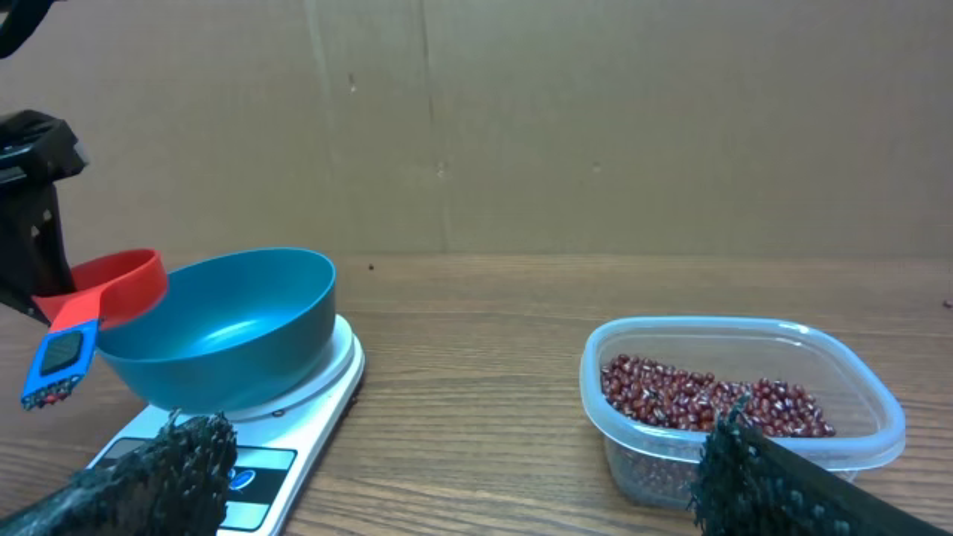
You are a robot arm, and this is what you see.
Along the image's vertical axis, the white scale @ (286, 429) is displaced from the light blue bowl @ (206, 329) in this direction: down.
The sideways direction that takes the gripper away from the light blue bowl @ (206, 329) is right.
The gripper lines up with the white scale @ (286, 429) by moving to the left.
